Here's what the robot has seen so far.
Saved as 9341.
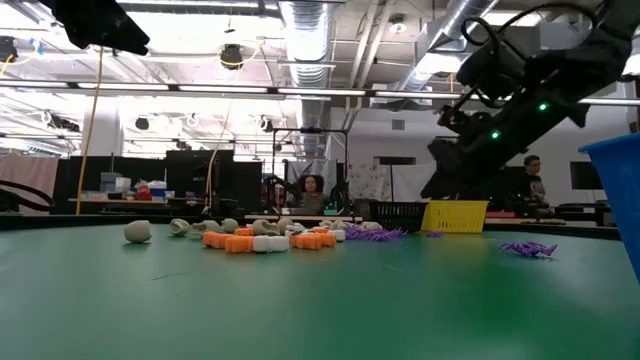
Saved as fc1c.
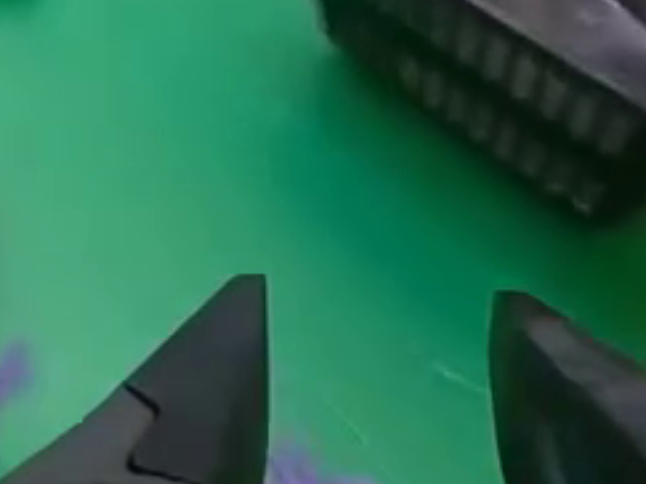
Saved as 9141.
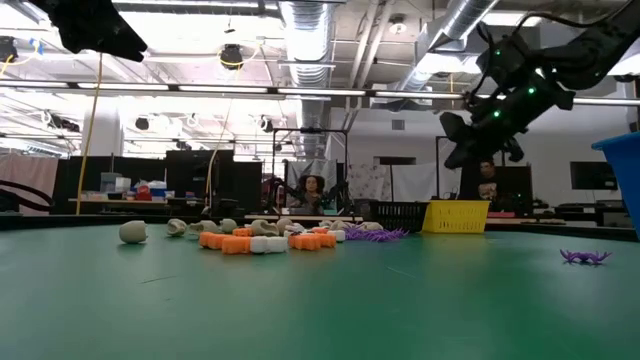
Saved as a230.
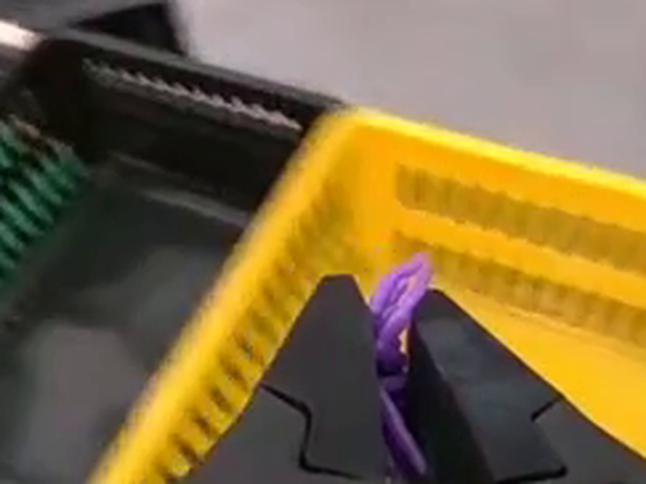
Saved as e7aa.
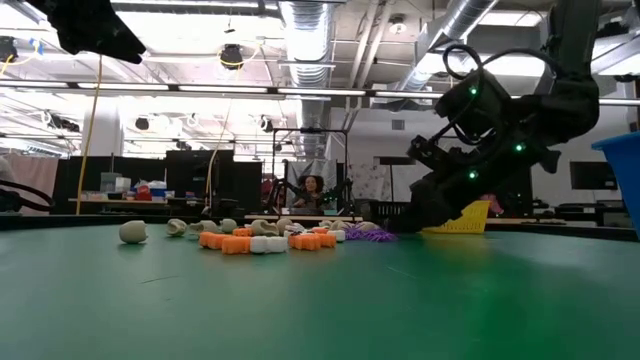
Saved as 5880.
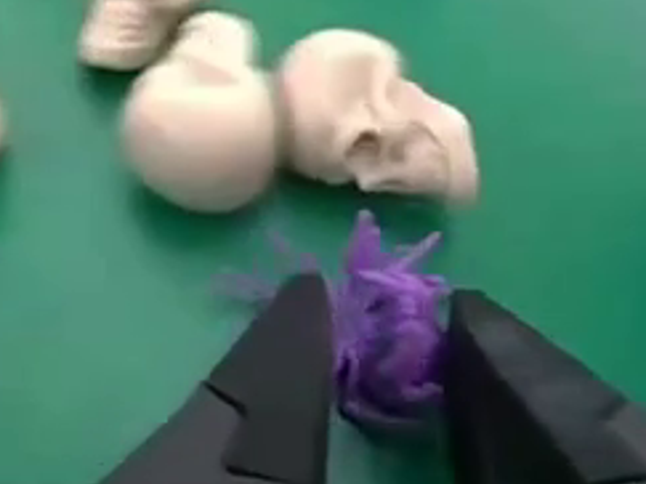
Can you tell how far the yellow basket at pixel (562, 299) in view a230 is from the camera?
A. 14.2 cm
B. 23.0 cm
B
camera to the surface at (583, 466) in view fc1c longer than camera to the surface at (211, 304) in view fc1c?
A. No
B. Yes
A
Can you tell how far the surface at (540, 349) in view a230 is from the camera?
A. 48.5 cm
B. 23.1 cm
B
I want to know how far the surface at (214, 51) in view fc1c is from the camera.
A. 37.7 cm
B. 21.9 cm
B
